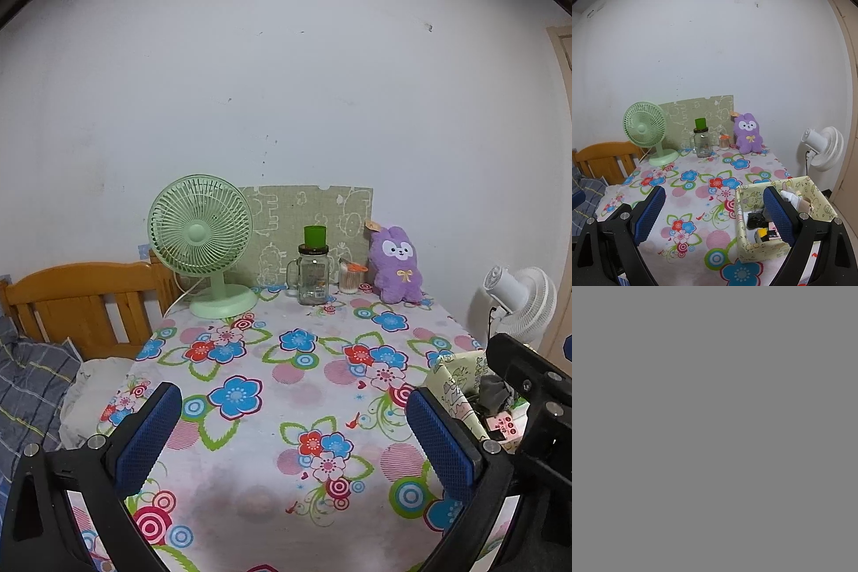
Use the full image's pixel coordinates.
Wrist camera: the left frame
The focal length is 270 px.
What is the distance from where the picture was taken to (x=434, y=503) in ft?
0.625

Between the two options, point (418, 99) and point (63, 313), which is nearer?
point (418, 99)

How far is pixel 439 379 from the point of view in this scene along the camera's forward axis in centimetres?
27.2

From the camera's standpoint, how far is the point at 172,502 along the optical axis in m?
0.210

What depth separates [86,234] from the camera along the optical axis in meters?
0.690

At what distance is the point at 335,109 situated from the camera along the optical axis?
615 mm

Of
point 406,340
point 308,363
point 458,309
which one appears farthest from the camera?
point 458,309

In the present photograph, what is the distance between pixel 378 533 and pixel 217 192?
0.573 m

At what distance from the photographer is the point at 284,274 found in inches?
30.86

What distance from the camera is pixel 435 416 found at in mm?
79

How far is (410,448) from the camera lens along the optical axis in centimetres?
27.1

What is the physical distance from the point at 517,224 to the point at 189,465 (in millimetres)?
1199

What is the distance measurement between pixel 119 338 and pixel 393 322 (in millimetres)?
869

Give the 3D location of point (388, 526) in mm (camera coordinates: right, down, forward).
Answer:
(103, 242, 177)

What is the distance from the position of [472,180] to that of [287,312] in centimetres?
73.1

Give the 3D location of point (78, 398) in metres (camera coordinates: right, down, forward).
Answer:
(-0.486, 0.247, 0.451)

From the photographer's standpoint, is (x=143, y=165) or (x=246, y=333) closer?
(x=246, y=333)
